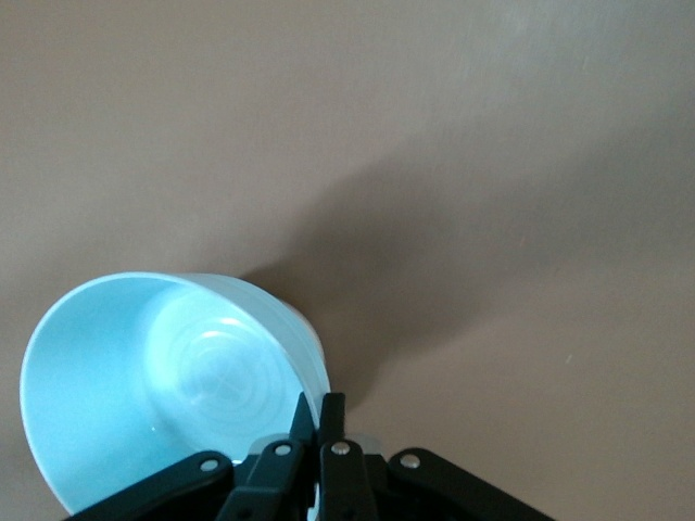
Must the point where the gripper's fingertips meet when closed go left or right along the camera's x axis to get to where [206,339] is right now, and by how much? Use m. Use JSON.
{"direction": "left", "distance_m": 0.058}

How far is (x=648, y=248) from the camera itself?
0.785 feet

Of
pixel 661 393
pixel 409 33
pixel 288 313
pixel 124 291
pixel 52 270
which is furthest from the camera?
pixel 52 270

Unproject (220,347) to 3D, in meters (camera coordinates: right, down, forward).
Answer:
(-0.062, 0.041, 0.202)

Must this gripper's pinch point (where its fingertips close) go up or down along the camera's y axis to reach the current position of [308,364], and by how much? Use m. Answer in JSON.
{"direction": "up", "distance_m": 0.021}

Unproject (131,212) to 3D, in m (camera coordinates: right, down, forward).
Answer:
(-0.141, -0.032, 0.270)

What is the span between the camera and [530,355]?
26.3 centimetres

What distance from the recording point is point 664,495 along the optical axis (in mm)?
270

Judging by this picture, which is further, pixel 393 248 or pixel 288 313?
pixel 393 248

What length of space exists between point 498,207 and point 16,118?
304 millimetres

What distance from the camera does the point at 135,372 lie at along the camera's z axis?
0.193 m

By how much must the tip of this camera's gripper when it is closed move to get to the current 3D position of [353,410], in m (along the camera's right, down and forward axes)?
(0.013, 0.042, 0.123)

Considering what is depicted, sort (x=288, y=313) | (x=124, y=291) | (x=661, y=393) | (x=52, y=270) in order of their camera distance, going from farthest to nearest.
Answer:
(x=52, y=270) > (x=661, y=393) > (x=288, y=313) > (x=124, y=291)

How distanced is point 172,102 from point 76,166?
77 millimetres

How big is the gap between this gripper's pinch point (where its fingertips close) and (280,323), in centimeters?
3.9

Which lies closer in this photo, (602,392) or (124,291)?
(124,291)

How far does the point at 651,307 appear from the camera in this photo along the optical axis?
0.806 feet

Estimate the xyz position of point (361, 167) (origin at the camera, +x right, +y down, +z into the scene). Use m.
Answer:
(0.006, -0.056, 0.250)

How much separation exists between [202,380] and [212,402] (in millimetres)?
12

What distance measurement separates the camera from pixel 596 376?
0.260 m

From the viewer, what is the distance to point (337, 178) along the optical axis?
0.254 meters

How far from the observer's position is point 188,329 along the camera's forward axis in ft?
0.653

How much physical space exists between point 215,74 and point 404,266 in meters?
0.161

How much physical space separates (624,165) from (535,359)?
125mm

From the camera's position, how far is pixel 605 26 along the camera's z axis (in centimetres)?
21.7

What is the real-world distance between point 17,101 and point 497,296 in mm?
322
